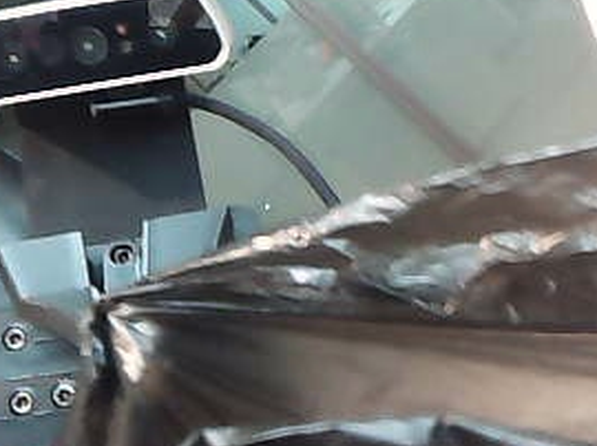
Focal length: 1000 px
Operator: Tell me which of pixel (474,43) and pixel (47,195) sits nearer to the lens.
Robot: pixel (47,195)
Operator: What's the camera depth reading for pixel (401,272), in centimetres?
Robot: 15.8
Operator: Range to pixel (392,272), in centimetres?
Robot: 15.8
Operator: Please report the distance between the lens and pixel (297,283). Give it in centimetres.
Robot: 15.6
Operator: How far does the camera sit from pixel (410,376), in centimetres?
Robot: 15.2
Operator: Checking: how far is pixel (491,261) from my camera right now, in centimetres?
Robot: 16.5
